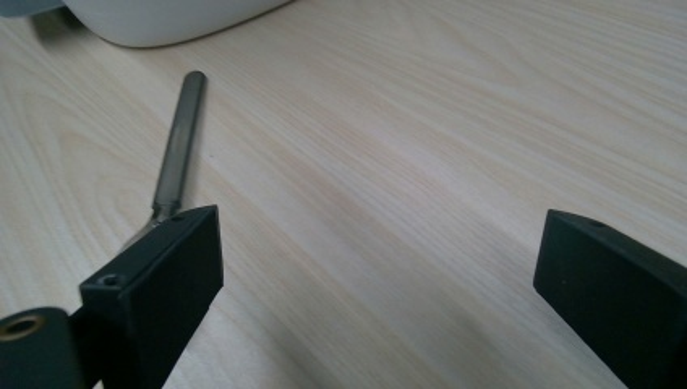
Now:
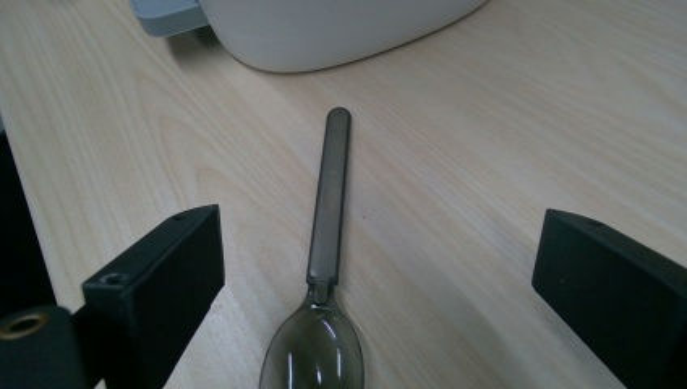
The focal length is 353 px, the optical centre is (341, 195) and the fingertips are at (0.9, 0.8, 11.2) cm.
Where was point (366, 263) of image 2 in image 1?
[213, 193]
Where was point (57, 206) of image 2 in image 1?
out of view
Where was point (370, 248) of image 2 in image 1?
[215, 179]
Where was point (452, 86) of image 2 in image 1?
[297, 47]
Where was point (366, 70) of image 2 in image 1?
[225, 40]
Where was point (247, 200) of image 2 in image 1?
[107, 155]
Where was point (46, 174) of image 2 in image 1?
out of view
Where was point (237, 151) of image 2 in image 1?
[100, 116]
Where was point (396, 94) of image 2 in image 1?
[249, 58]
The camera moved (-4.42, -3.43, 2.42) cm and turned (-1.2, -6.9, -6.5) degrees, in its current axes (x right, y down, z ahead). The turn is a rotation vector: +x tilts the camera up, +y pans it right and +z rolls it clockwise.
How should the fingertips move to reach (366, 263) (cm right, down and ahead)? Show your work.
In image 1: (213, 193)
Lens distortion: small
With the camera's turn undone = (213, 193) rotated by (1.2, 6.9, 6.5) degrees = (261, 174)
Parallax in x = 261 - 366 = -105 px
Pixels from centre = 261 - 341 = -80 px
Depth = (focal length * move right - pixels from centre * move ahead) / parallax = (353 * (-4.42) - (-80) * 2.42) / (-105) = (-1560.26 - (-193.6)) / (-105) = -1366.66 / (-105) = 13.0 cm
Right of the camera = (x - centre x) * depth / focal length = (366 - 341) * 13.0 / 353 = 0.9 cm
Down from the camera = (y - centre y) * depth / focal length = (263 - 195) * 13.0 / 353 = 2.5 cm
Offset = (right, down, depth) - fingertips = (0.9, 2.5, 13.0) - (0.9, 0.8, 11.2) = (0.0, 1.7, 1.8) cm
Between the fingers? no
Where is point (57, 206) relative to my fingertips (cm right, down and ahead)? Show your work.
In image 1: out of view, so can't triangulate
Estimated depth ~ 15.0 cm
Right of the camera = (x - centre x) * depth / focal length = (57 - 341) * 15.0 / 353 = -12.1 cm
Down from the camera = (y - centre y) * depth / focal length = (206 - 195) * 15.0 / 353 = 0.5 cm
Offset = (right, down, depth) - fingertips = (-12.1, 0.5, 15.0) - (0.9, 0.8, 11.2) = (-13.0, -0.3, 3.8) cm
Between the fingers? no
